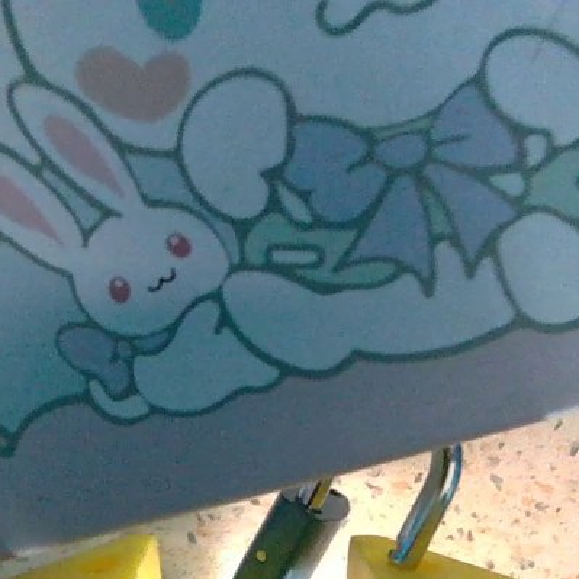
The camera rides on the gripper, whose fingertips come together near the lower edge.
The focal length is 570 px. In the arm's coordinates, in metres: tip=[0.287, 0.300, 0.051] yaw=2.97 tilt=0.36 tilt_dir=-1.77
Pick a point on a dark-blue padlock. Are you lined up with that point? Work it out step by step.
Dark-blue padlock: pixel (280, 559)
Going straight down, the gripper lands at: (254, 565)
Error right in the picture ~ 0.005 m
Error up in the picture ~ 0.002 m
Picture right, in the arm's axes = (cos(yaw), sin(yaw)) = (cos(2.97), sin(2.97)) = (-0.985, 0.171)
Picture up, in the arm's axes = (-sin(yaw), cos(yaw)) = (-0.171, -0.985)
Move = error right * picture right + error up * picture up = 0.005 * (-0.985, 0.171) + 0.002 * (-0.171, -0.985) = (-0.005, -0.001) m
Goal = tip + move = (0.287, 0.300) + (-0.005, -0.001) = (0.282, 0.299) m
Distance to move = sqrt((-0.005)**2 + (-0.001)**2) = 0.005 m
Lined up (within 0.02 m)? 0.005 < 0.02, so yes
